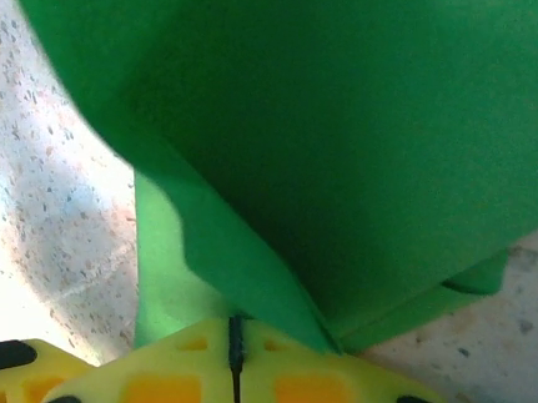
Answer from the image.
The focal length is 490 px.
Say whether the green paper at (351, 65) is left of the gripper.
Nope.
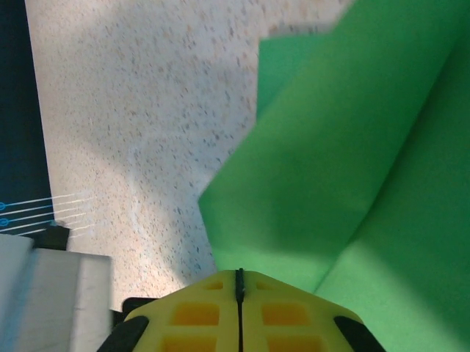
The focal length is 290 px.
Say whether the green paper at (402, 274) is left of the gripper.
Nope.
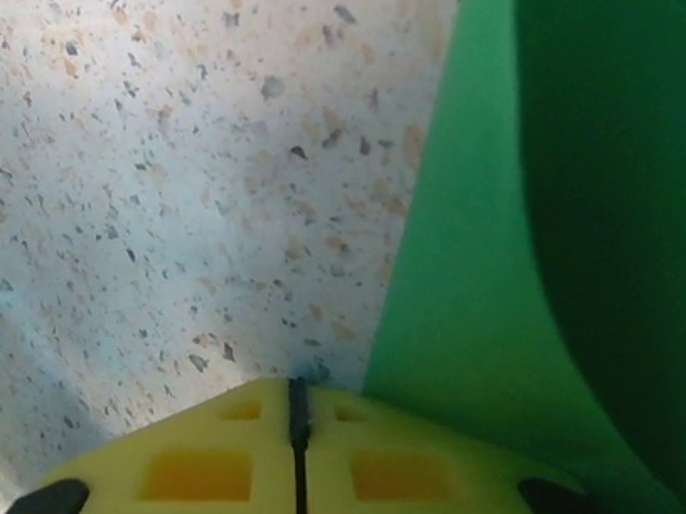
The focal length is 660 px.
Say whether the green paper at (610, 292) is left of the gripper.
Nope.
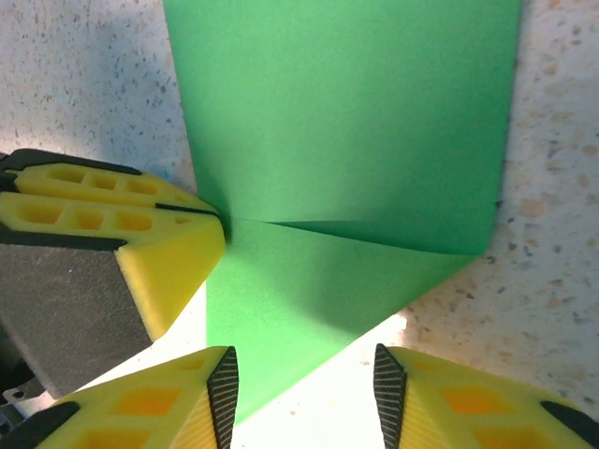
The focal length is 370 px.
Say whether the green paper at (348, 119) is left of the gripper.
Nope.
